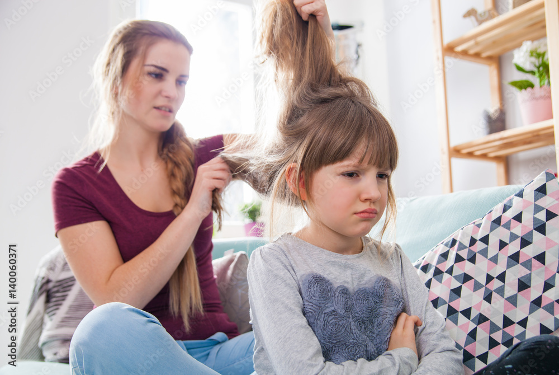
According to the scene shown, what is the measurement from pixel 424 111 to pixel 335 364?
85.3 inches

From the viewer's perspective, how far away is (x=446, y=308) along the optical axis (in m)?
0.79

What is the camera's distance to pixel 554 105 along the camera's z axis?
1536 millimetres

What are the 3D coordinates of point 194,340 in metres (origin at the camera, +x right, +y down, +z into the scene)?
(-0.21, 0.38, 1.03)

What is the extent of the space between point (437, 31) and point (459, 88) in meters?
0.37

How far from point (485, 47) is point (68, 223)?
6.47 feet

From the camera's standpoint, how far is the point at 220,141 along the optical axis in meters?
1.25

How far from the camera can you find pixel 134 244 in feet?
3.48

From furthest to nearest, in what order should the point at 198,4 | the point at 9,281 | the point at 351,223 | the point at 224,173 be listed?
1. the point at 198,4
2. the point at 9,281
3. the point at 224,173
4. the point at 351,223

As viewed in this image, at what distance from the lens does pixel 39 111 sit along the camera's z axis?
2146 mm

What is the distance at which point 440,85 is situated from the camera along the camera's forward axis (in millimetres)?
2094

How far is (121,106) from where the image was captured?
1.14 metres

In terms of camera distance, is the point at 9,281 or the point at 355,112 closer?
the point at 355,112

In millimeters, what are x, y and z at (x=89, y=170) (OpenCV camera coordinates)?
(-505, -44, 1101)

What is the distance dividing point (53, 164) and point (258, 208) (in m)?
1.12

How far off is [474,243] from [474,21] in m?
1.62

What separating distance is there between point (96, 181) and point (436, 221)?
888 millimetres

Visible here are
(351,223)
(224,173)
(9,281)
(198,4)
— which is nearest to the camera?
(351,223)

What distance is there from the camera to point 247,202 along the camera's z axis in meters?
2.71

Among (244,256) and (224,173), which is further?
(244,256)

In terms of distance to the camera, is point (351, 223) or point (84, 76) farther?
point (84, 76)

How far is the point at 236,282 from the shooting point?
1333mm

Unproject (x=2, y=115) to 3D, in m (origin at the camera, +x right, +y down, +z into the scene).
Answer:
(-1.37, -0.36, 2.04)
